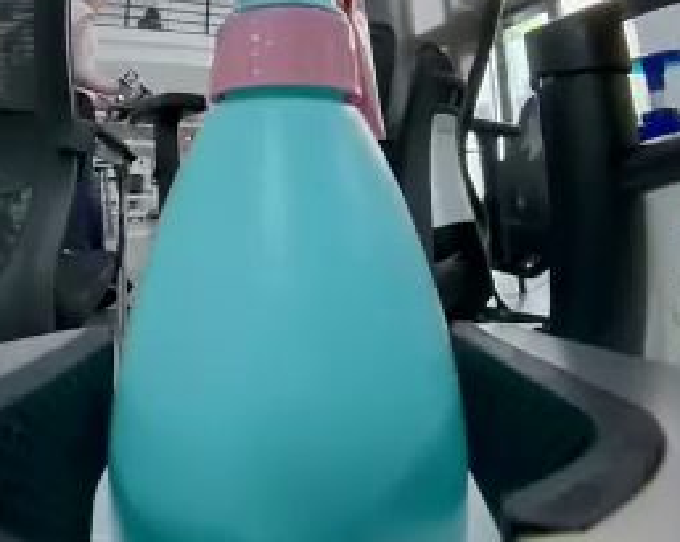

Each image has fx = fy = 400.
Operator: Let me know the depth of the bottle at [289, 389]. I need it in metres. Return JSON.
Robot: {"answer_m": 0.064}
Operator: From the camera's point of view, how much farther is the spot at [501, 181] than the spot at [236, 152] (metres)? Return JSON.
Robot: {"answer_m": 0.988}
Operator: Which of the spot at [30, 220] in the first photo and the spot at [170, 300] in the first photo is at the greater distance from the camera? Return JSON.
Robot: {"answer": "spot at [30, 220] in the first photo"}
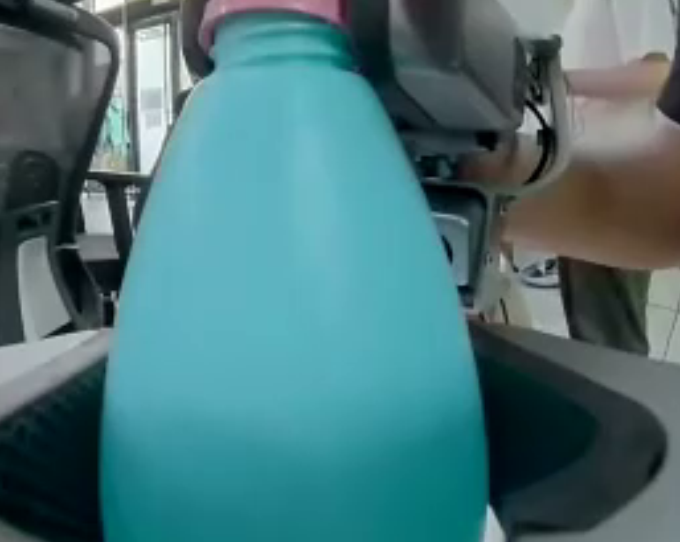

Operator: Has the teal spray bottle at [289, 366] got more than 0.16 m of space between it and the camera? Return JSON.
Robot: {"answer": false}
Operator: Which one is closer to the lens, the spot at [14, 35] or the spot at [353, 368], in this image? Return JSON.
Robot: {"answer": "spot at [353, 368]"}
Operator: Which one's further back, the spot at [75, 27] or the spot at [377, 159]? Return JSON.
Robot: {"answer": "spot at [75, 27]"}
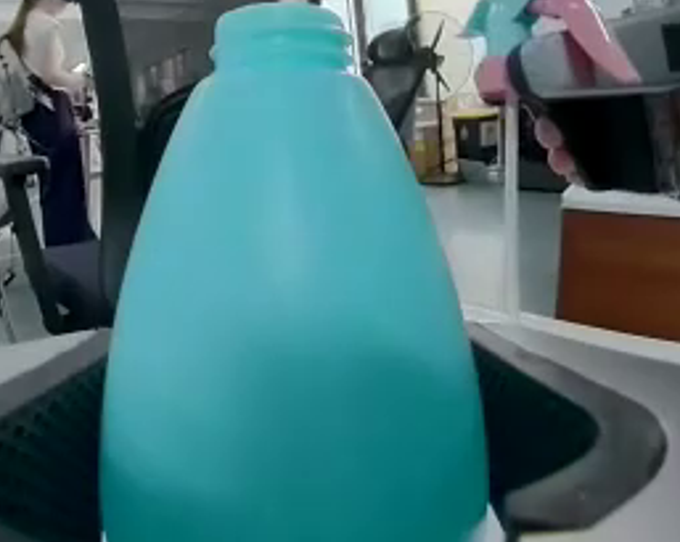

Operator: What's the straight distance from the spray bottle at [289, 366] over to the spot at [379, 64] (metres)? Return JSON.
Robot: {"answer_m": 1.714}
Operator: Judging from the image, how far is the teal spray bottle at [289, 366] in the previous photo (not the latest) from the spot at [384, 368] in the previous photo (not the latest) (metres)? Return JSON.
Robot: {"answer_m": 0.017}
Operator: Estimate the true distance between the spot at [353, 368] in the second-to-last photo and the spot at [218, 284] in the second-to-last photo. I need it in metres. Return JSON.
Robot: {"answer_m": 0.029}
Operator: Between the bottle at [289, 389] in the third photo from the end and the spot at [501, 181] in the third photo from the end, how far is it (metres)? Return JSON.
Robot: {"answer_m": 1.120}
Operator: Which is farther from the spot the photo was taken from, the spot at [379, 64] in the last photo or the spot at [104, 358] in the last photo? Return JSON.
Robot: {"answer": "spot at [379, 64] in the last photo"}
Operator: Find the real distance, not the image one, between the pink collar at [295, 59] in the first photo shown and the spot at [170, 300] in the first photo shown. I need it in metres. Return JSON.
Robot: {"answer_m": 0.051}
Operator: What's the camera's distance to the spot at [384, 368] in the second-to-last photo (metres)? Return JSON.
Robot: {"answer_m": 0.077}
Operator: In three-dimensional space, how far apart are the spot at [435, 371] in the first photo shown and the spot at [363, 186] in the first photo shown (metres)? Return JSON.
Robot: {"answer_m": 0.037}
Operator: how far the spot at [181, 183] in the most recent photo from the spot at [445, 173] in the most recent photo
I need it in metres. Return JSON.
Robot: {"answer_m": 3.674}
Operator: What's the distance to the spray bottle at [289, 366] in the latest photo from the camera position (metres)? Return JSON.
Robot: {"answer_m": 0.074}
